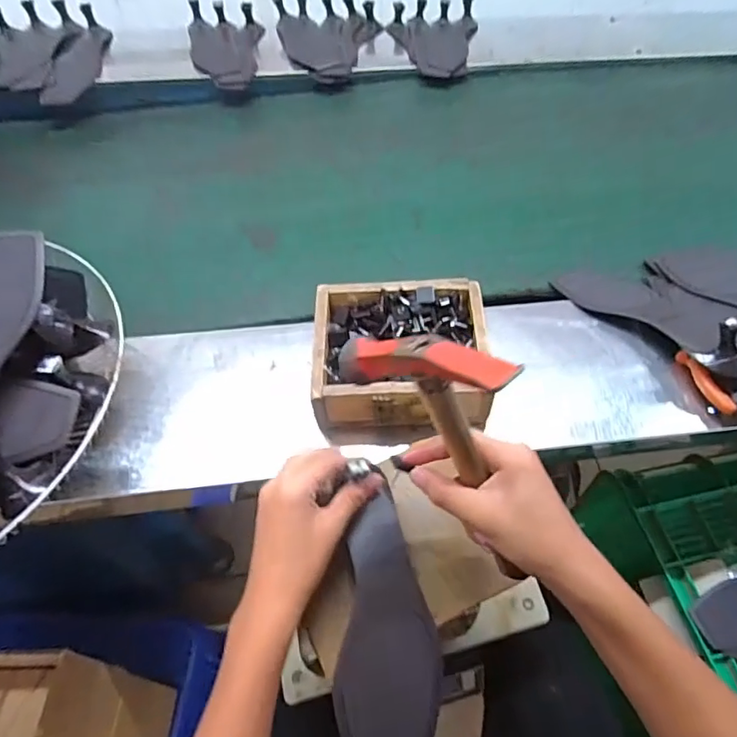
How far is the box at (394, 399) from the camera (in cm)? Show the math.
Edges: (311, 350), (488, 350)
Physical size ≈ 19.2 cm
Size in pixels = 488 − 311 = 177 px
Focal length ≈ 540 px
Depth = focal length × physical size / size in pixels = 540 × 19.2 / 177 = 58.6 cm
